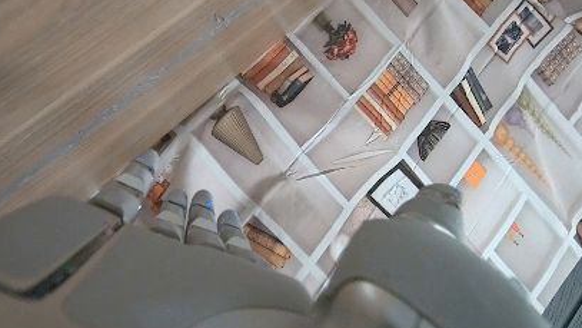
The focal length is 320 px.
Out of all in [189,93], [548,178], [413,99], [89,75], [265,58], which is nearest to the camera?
[89,75]

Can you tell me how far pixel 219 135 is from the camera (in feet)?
2.06

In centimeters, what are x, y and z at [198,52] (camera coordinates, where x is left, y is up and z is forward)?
(11.9, 13.0, 39.1)

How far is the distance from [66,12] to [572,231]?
1.10 meters

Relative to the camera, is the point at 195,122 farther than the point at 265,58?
No

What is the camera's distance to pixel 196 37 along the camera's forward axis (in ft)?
1.16

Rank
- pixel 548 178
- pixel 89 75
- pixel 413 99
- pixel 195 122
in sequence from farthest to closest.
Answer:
pixel 548 178 → pixel 413 99 → pixel 195 122 → pixel 89 75

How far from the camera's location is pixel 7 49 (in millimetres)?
164

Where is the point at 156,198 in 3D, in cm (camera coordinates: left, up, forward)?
(25.9, -6.1, 57.6)

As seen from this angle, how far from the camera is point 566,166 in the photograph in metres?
0.91

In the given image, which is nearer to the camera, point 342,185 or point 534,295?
point 342,185

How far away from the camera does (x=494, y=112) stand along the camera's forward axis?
85.9cm

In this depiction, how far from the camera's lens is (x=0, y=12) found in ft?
0.47

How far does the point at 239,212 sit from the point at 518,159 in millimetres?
694

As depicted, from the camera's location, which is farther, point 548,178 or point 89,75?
point 548,178

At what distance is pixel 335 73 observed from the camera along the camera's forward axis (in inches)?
29.32

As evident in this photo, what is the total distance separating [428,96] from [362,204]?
292mm

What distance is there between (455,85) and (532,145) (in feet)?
0.80

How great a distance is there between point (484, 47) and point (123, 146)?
0.87m

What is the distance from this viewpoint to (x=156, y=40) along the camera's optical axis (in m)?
0.29

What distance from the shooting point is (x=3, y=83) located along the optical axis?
180 mm

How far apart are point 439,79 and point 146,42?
0.73 meters

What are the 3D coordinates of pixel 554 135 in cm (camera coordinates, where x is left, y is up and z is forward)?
(-64.5, 6.4, 90.5)
